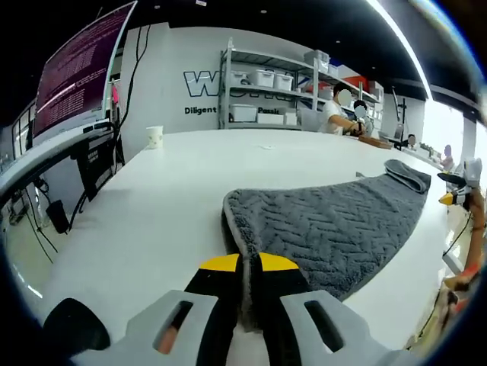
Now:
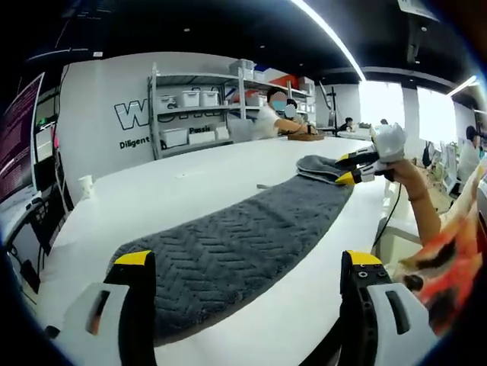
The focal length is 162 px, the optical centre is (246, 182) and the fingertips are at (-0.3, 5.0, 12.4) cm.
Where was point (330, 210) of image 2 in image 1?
[418, 209]
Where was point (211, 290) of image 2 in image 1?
[360, 253]
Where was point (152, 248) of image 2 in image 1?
[279, 205]
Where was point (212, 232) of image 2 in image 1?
[339, 202]
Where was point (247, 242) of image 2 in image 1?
[373, 217]
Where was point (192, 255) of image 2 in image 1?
[330, 219]
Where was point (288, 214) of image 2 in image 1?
[392, 202]
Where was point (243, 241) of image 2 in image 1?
[369, 215]
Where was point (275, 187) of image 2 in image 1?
[371, 178]
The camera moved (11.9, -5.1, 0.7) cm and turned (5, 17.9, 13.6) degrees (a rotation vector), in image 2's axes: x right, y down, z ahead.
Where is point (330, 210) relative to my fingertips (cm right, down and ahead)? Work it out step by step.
Match in image 1: (418, 209)
Lens distortion: too large to triangulate
Depth by eye ≈ 25.4 cm
Right of the camera ≈ 14.7 cm
Down from the camera ≈ 4.8 cm
Offset = (right, down, depth) − fingertips = (14.7, 4.8, 25.4) − (-0.3, 5.0, 12.4) = (15.0, -0.2, 13.0) cm
Between the fingers? no
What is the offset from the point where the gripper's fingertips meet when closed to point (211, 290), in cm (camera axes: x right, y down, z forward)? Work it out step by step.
Match in image 1: (360, 253)
Lens distortion: too large to triangulate
Depth by eye ≈ 13.1 cm
Right of the camera ≈ -3.4 cm
Down from the camera ≈ 10.6 cm
Offset = (right, down, depth) − fingertips = (-3.4, 10.6, 13.1) − (-0.3, 5.0, 12.4) = (-3.1, 5.6, 0.7) cm
Between the fingers? no
